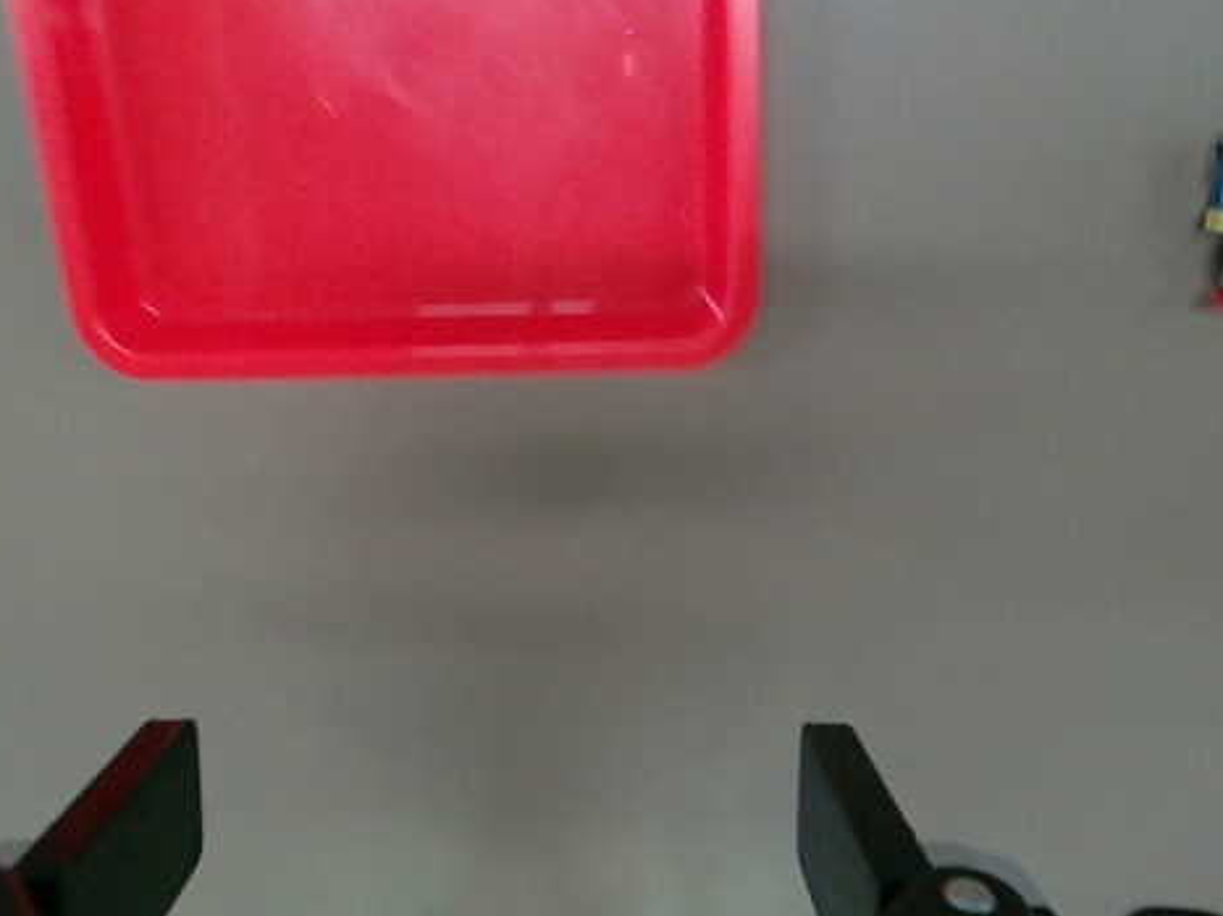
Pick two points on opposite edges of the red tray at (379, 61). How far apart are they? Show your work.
Real span: about 33.7 cm
Edge pixels: (24, 87), (760, 50)
Span in pixels = sqrt((760 - 24)^2 + (87 - 50)^2) = 737 px
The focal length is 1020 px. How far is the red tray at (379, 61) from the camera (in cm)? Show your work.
Distance from the camera = focal length * real span / span in pixels = 1020 * 33.7 / 737 = 46.6 cm
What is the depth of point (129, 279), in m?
0.52
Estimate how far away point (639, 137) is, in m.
0.48
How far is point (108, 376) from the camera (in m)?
0.54
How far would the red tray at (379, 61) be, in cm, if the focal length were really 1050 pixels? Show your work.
Distance from the camera = focal length * real span / span in pixels = 1050 * 33.7 / 737 = 48.0 cm
